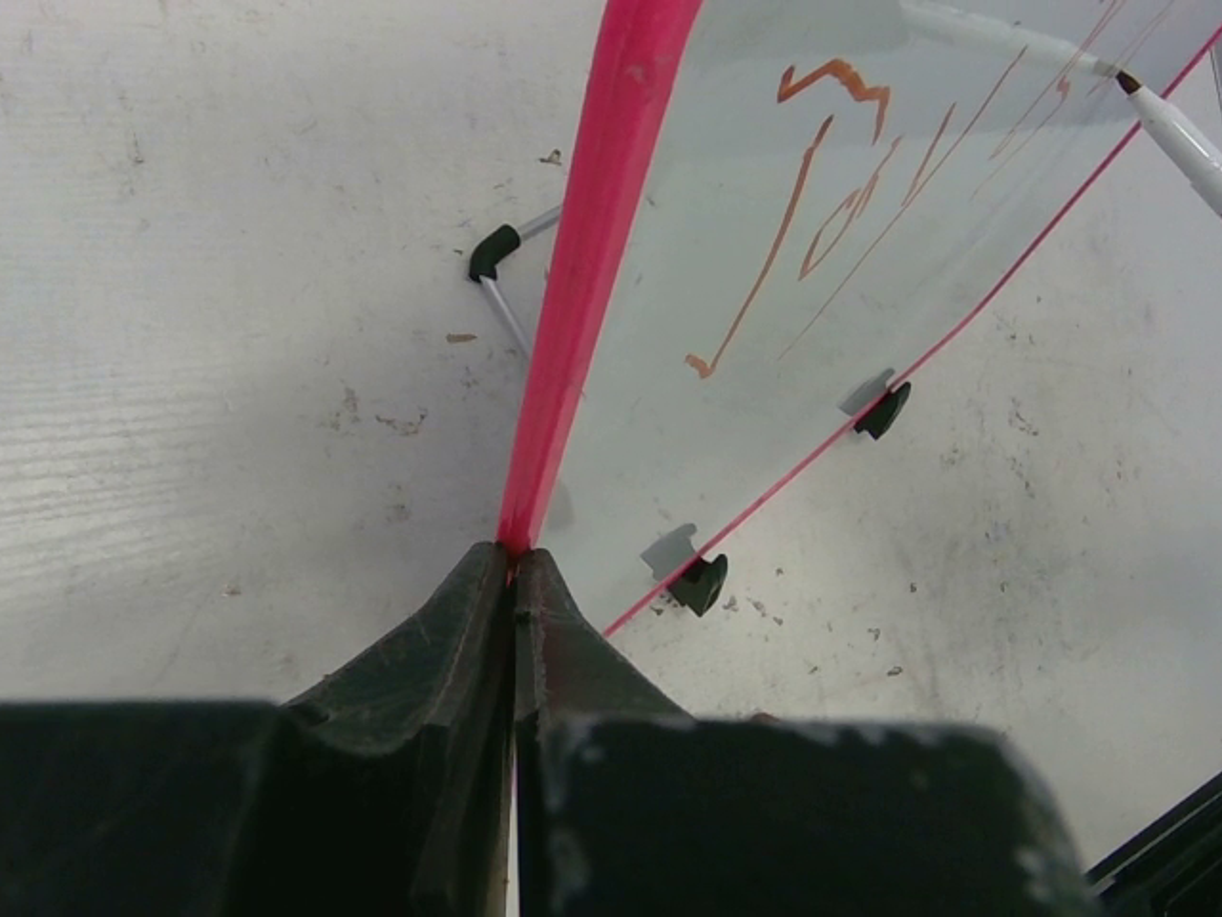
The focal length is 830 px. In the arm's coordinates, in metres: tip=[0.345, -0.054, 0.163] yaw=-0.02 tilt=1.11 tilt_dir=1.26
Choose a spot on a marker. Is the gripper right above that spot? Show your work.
Marker: at (1219, 180)
Going straight down, the gripper lands at: (308, 573)
Error right in the image ≈ 0.189 m
Error up in the image ≈ 0.103 m
Image right, in the arm's axes = (cos(yaw), sin(yaw)) = (cos(-0.02), sin(-0.02)) = (1.000, -0.020)
Image up, in the arm's axes = (-sin(yaw), cos(yaw)) = (0.020, 1.000)
Move = error right × image right + error up × image up = 0.189 × (1.000, -0.020) + 0.103 × (0.020, 1.000) = (0.191, 0.099) m
Target = tip + move = (0.345, -0.054) + (0.191, 0.099) = (0.536, 0.045) m
Distance to move = √(0.191² + 0.099²) = 0.215 m
Lined up (within 0.02 m)? 0.215 ≥ 0.02, so no
